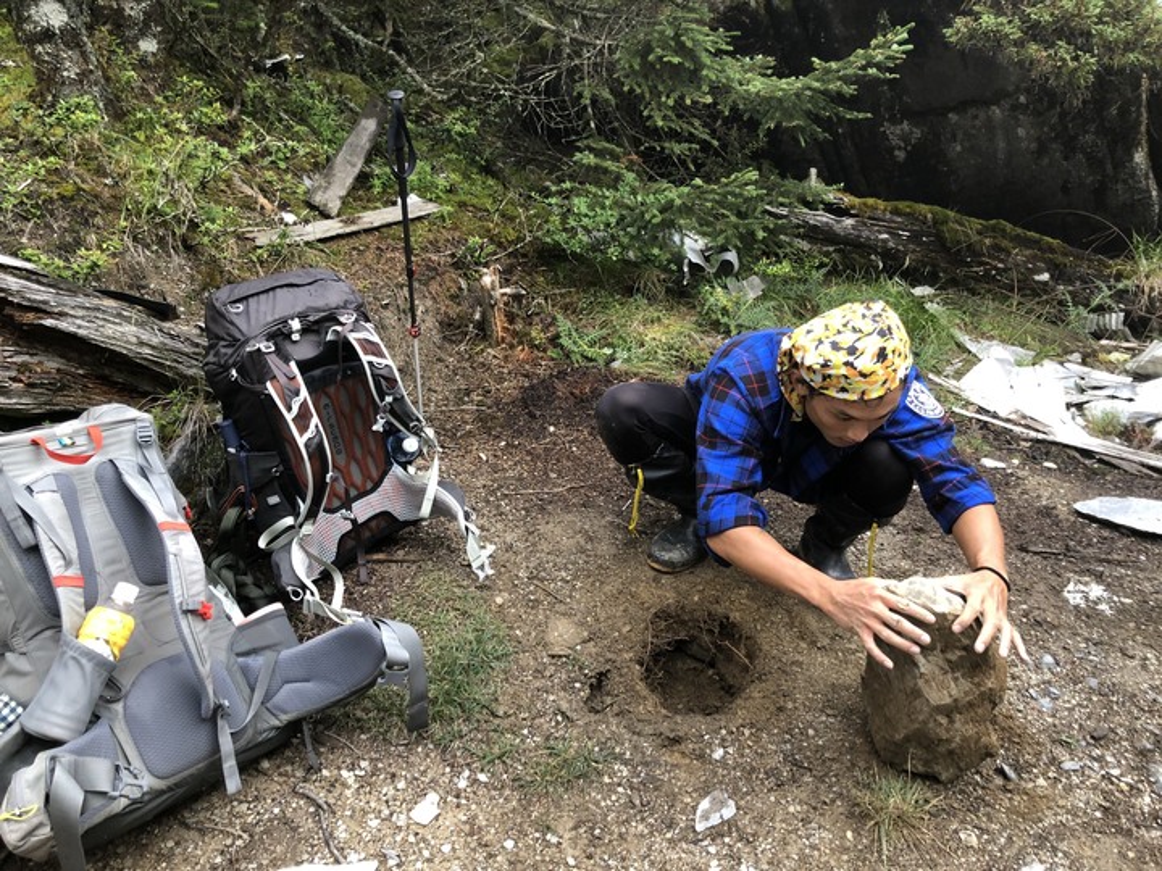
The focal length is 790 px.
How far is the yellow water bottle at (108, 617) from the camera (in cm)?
233.6
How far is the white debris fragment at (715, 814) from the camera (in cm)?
237.5
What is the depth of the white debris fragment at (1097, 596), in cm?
322.3
